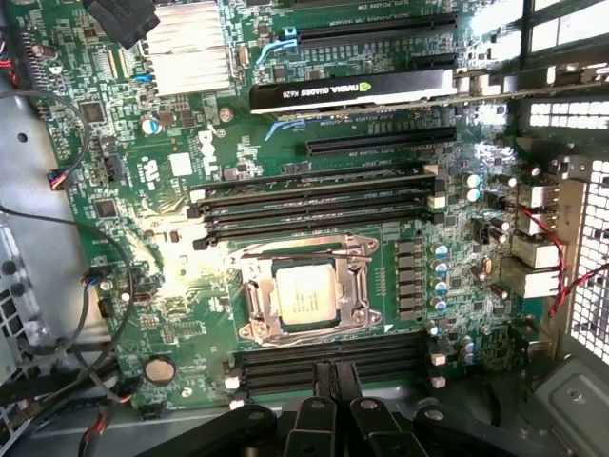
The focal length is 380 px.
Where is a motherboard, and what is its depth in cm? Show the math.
Location: (288, 242)
Endpoints: (70, 207), (514, 176)
Apparent size = √((514 - 70)² + (207 - 176)²) = 445 px
Actual size ≈ 28.5 cm
Distance from the camera = focal length × actual size / apparent size = 380 × 28.5 / 445 = 24.3 cm
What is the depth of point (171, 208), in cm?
24.2
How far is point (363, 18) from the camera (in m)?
0.212
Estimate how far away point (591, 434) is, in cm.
19.9
